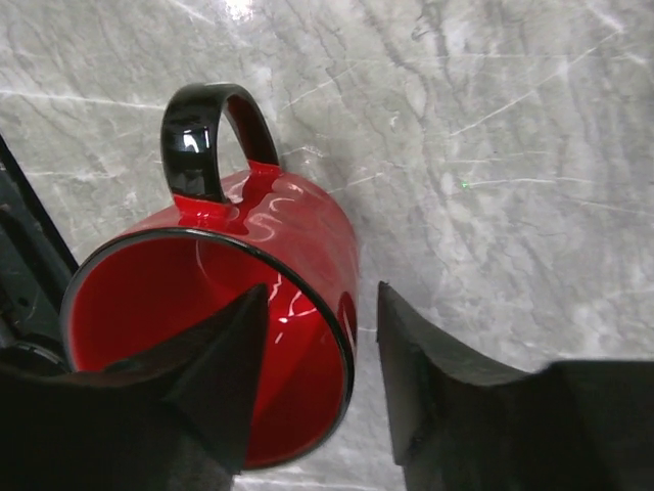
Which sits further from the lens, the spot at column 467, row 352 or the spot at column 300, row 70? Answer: Farther: the spot at column 300, row 70
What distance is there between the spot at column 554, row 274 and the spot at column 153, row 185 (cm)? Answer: I'd say 19.3 centimetres.
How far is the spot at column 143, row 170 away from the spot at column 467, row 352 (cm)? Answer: The distance is about 16.7 centimetres.
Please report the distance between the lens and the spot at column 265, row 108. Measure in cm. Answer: Around 17.1 centimetres.
